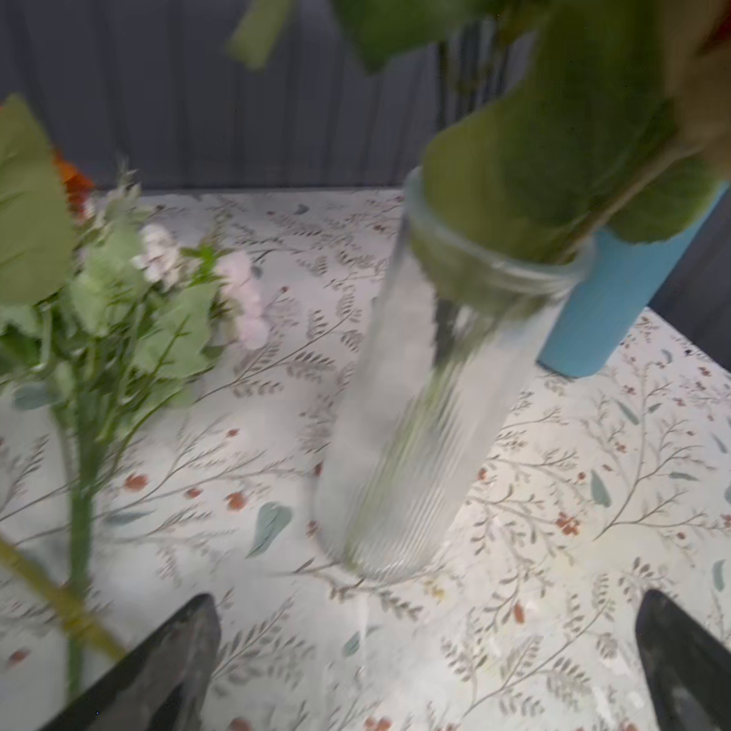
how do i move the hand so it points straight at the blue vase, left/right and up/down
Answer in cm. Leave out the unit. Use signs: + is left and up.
-16.9, +0.5
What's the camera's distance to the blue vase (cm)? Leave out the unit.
34.3
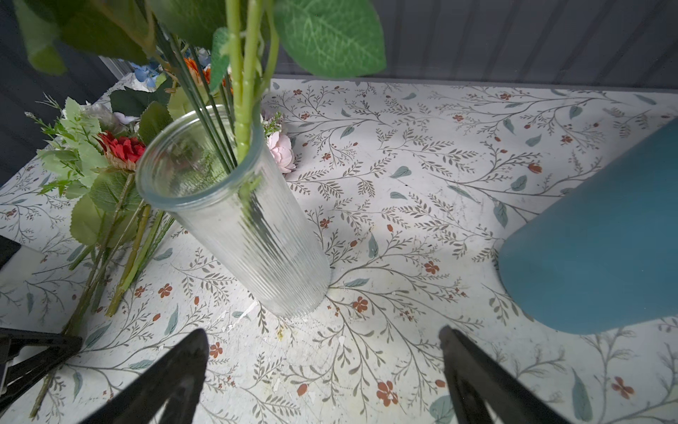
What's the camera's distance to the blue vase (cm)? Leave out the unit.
16.1
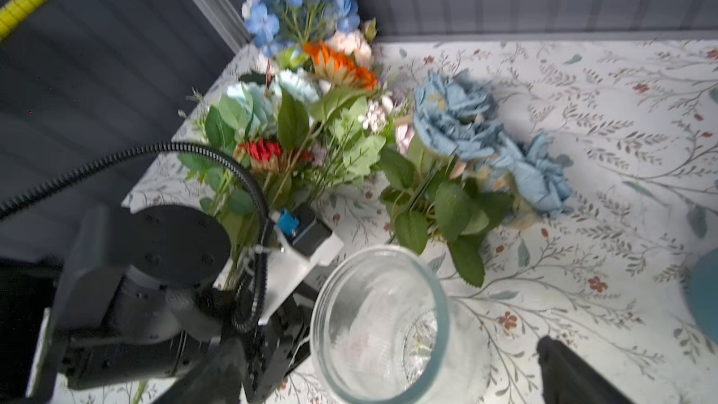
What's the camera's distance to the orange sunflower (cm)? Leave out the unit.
35.1
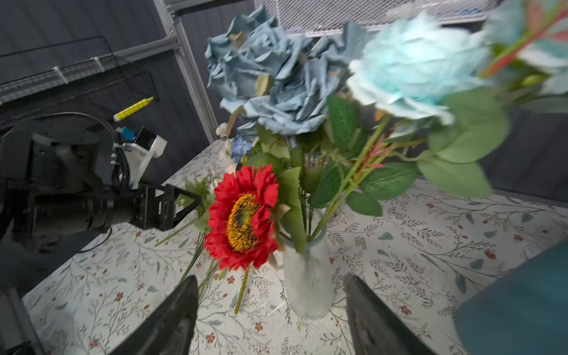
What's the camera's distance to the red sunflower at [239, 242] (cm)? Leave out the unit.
18.1
